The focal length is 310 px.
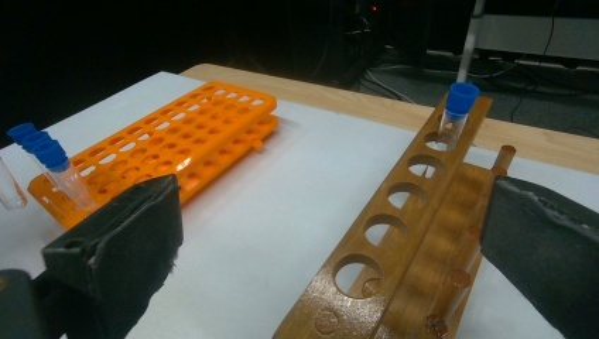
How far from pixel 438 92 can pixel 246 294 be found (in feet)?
5.645

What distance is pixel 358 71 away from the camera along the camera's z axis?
1834 mm

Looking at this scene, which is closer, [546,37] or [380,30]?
[546,37]

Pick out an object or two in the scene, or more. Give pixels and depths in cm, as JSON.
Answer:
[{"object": "wooden rack", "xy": [424, 212], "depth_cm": 16.7}]

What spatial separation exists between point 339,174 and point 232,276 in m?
0.147

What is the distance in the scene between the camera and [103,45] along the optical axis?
1054mm

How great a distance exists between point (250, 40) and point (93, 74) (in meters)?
0.784

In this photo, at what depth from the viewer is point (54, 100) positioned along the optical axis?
0.946 meters

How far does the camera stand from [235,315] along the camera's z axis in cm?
22.2

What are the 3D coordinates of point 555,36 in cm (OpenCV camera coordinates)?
(106.6, -55.2, 126.5)

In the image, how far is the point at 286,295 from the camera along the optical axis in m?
0.229

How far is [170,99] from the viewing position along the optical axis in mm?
507

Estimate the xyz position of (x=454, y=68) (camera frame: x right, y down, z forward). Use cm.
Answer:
(94.3, -61.2, 185.4)

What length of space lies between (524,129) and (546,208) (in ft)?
1.278

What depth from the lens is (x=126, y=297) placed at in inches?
2.49

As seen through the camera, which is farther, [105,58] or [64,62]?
[105,58]

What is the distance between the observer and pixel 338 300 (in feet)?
0.446

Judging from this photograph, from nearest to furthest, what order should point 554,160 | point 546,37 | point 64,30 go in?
1. point 554,160
2. point 64,30
3. point 546,37
